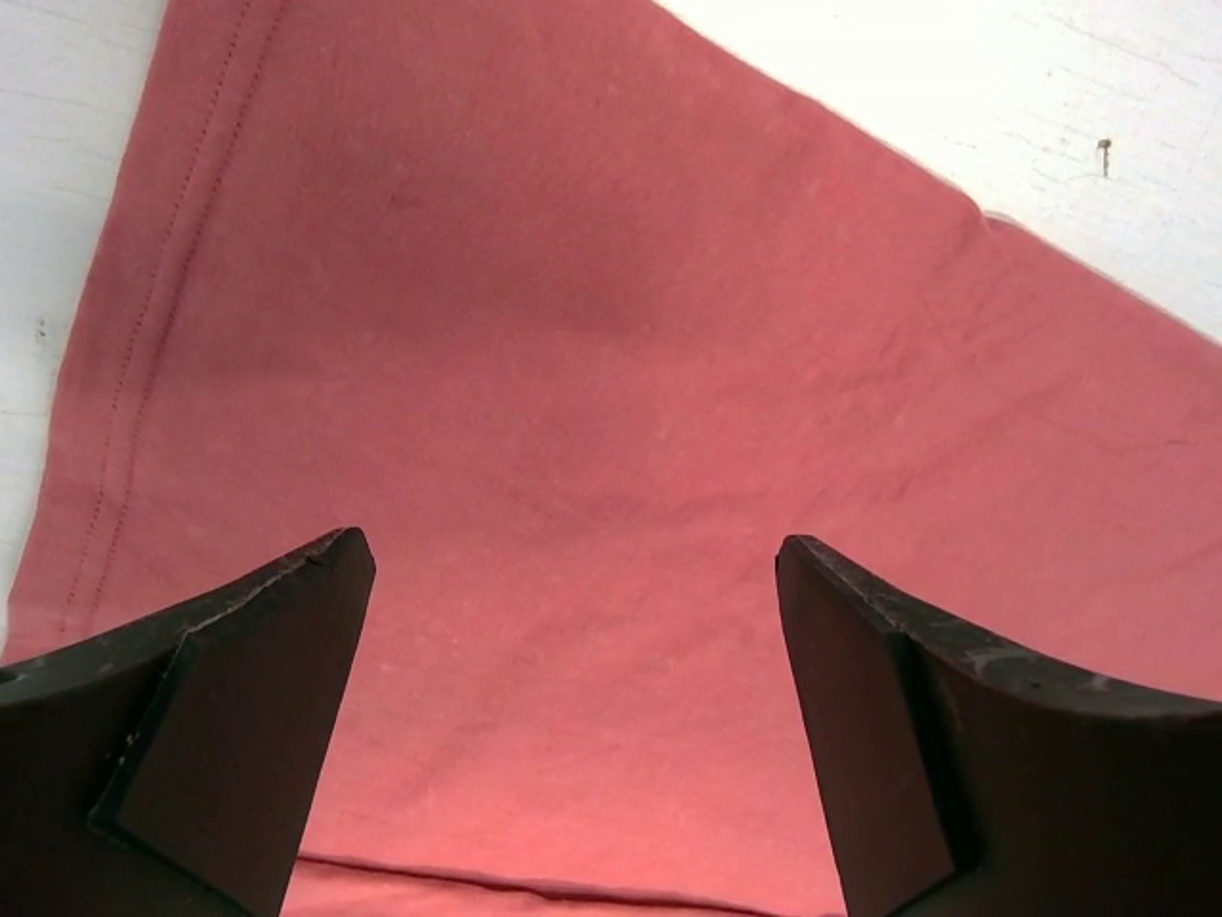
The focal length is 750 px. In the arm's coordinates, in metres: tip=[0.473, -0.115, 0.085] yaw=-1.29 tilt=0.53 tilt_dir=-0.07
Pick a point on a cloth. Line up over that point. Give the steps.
Cloth: pixel (520, 291)
Where the gripper would land: (534, 440)
Gap right in the picture ~ -0.003 m
Gap up in the picture ~ 0.041 m
Picture right, in the arm's axes = (cos(yaw), sin(yaw)) = (cos(-1.29), sin(-1.29)) = (0.277, -0.961)
Picture up, in the arm's axes = (-sin(yaw), cos(yaw)) = (0.961, 0.277)
Move = gap right * picture right + gap up * picture up = -0.003 * (0.277, -0.961) + 0.041 * (0.961, 0.277) = (0.039, 0.014) m
Target = tip + move = (0.473, -0.115) + (0.039, 0.014) = (0.512, -0.101) m
Length of the move = sqrt(0.039**2 + 0.014**2) = 0.041 m
Lined up already (within 0.02 m)? 0.041 >= 0.02, so no
